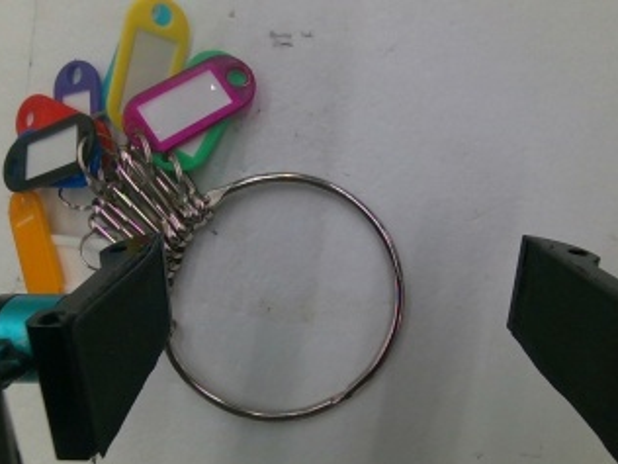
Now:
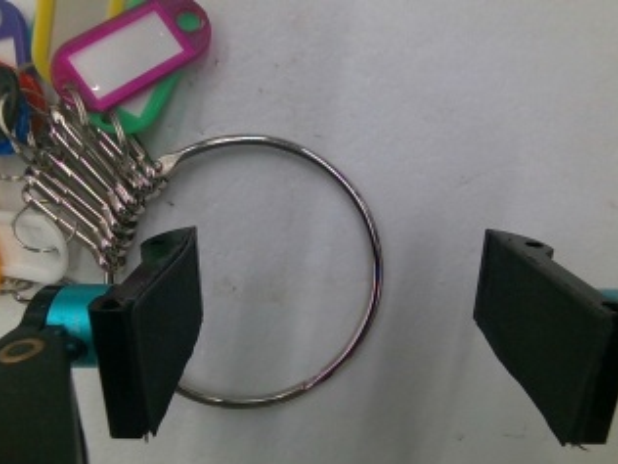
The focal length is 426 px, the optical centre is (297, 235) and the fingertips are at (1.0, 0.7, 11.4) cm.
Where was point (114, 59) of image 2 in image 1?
[174, 109]
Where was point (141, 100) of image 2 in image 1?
[196, 143]
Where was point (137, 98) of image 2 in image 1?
[193, 141]
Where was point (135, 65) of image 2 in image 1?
[192, 114]
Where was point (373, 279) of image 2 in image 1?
[395, 302]
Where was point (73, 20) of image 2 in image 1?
[142, 77]
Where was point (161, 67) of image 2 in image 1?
[213, 115]
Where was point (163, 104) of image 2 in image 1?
[213, 146]
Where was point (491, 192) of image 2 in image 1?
[502, 224]
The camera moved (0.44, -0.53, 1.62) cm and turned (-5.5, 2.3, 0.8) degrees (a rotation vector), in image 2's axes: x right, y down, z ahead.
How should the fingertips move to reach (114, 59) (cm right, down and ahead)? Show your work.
In image 1: (174, 109)
Lens distortion: small
Without the rotation = (174, 109) rotated by (5.5, -2.3, -0.8) degrees = (149, 63)
Disparity in x = 149 - 114 = 35 px
Pixels from centre = 149 - 297 = -148 px
Depth = (focal length · move right - pixels from centre · move ahead) / disparity = (426 · 0.44 - (-148) · 1.62) / 35 = (187.44 - (-239.76)) / 35 = 427.2 / 35 = 12.2 cm
Right of the camera = (x - centre x) · depth / focal length = (114 - 297) · 12.2 / 426 = -5.2 cm
Down from the camera = (y - centre y) · depth / focal length = (59 - 235) · 12.2 / 426 = -5.0 cm
Offset = (right, down, depth) - fingertips = (-5.2, -5.0, 12.2) - (1.0, 0.7, 11.4) = (-6.2, -5.7, 0.8) cm
Between the fingers? no
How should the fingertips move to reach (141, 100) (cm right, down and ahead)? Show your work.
In image 1: (196, 143)
Lens distortion: small
Without the rotation = (196, 143) rotated by (5.5, -2.3, -0.8) degrees = (173, 100)
Disparity in x = 173 - 141 = 32 px
Pixels from centre = 173 - 297 = -124 px
Depth = (focal length · move right - pixels from centre · move ahead) / disparity = (426 · 0.44 - (-124) · 1.62) / 32 = (187.44 - (-200.88)) / 32 = 388.32 / 32 = 12.1 cm
Right of the camera = (x - centre x) · depth / focal length = (141 - 297) · 12.1 / 426 = -4.4 cm
Down from the camera = (y - centre y) · depth / focal length = (100 - 235) · 12.1 / 426 = -3.8 cm
Offset = (right, down, depth) - fingertips = (-4.4, -3.8, 12.1) - (1.0, 0.7, 11.4) = (-5.4, -4.5, 0.7) cm
Between the fingers? no
